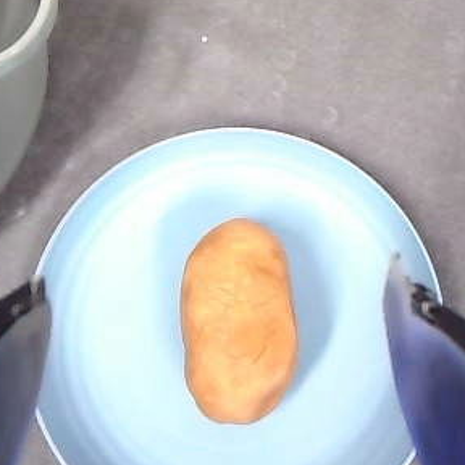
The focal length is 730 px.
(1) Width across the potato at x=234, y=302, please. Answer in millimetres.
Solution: 48 mm.
